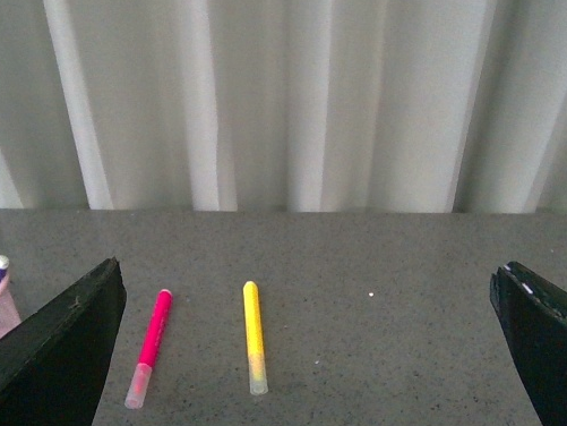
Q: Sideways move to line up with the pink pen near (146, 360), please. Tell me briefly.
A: Approximately 11.7 cm to the left.
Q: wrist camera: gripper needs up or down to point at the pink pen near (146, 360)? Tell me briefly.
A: Go down to aim at the pink pen near (146, 360).
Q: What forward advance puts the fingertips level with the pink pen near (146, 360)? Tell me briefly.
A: Around 19.6 cm forward.
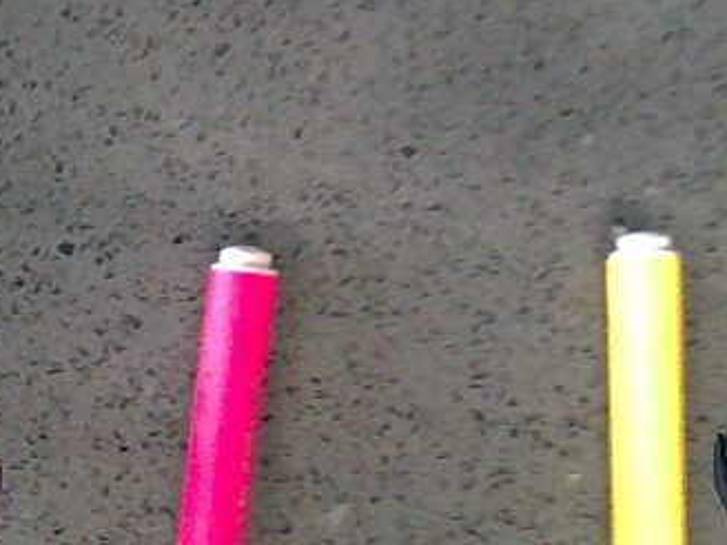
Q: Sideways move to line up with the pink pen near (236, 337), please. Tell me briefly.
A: Approximately 1.6 cm to the left.
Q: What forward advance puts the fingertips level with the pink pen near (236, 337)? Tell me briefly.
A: Around 8.5 cm forward.
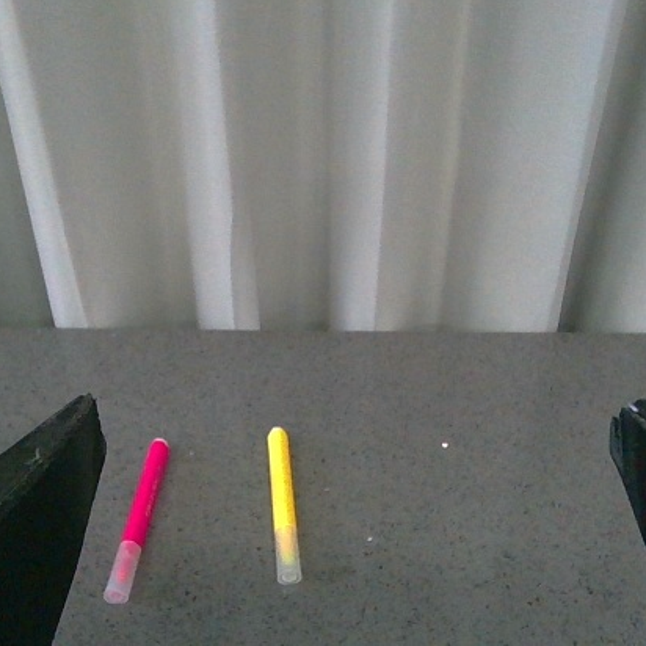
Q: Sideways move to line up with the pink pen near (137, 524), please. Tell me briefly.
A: Approximately 11.7 cm to the left.
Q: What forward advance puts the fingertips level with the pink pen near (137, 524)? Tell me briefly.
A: Around 20.6 cm forward.
